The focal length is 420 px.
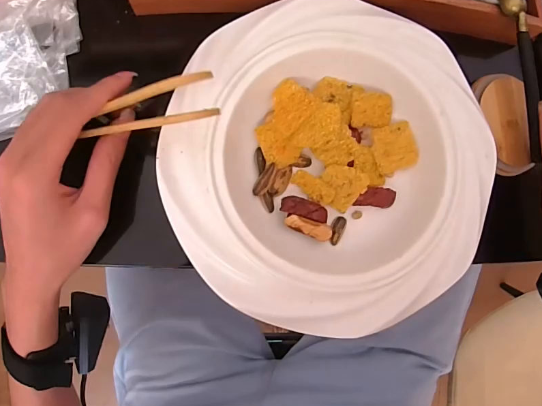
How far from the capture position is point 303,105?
10.38 inches

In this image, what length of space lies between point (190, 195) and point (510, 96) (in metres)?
0.259

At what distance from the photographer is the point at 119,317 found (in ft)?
1.629

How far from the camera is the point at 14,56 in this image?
0.242 m

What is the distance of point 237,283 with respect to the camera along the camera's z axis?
245 millimetres

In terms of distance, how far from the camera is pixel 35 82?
0.258 metres

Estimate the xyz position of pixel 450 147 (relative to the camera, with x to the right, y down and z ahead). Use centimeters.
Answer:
(12.0, -3.8, 26.2)

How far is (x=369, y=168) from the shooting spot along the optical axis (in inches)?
11.02

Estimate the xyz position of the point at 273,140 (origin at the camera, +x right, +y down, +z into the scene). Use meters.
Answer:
(0.002, -0.040, 0.271)

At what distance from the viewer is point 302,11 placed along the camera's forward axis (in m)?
0.252

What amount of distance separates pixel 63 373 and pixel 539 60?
0.481 meters

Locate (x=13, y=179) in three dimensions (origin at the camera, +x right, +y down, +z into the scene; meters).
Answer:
(-0.140, -0.014, 0.198)

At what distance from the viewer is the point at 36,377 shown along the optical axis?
251 mm

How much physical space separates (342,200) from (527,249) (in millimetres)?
232

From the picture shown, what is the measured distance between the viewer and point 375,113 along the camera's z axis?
27.5cm
